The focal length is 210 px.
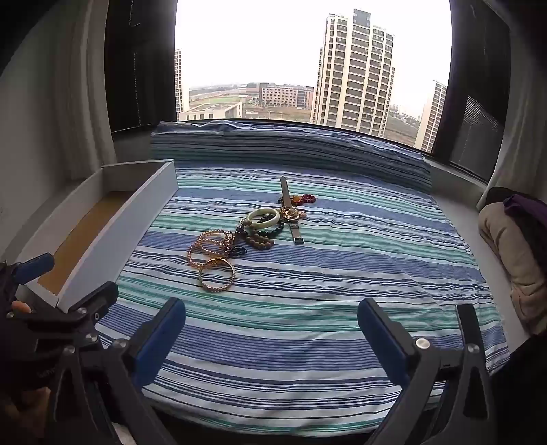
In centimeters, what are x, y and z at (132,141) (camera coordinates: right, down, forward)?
(-62.0, -42.3, 71.5)

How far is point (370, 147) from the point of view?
2.191 ft

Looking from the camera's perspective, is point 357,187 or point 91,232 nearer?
point 91,232

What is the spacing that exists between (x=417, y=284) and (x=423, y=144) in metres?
0.830

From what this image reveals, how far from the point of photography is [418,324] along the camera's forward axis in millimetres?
287

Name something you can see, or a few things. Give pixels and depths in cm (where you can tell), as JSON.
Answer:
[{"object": "watch", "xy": [290, 212], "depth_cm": 49.1}, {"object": "white box", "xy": [136, 222], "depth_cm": 39.2}, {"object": "pale green bangle", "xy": [263, 218]}, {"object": "striped cloth", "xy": [308, 342], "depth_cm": 27.8}, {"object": "gold bangle", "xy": [216, 275]}]

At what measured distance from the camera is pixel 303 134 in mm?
675

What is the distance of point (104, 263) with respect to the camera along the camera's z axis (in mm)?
291

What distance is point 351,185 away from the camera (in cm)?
64.7

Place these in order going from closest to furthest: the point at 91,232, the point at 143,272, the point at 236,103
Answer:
the point at 143,272 < the point at 91,232 < the point at 236,103

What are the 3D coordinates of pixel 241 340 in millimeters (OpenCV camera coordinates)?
(-43, 151, 277)

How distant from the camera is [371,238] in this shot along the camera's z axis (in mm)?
457

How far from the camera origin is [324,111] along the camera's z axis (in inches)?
30.04

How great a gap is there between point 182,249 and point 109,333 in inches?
8.82

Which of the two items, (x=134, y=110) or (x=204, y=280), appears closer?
(x=204, y=280)

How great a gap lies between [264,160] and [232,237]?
414mm

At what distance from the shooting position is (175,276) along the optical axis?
0.352 m

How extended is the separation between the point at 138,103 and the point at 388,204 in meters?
1.147
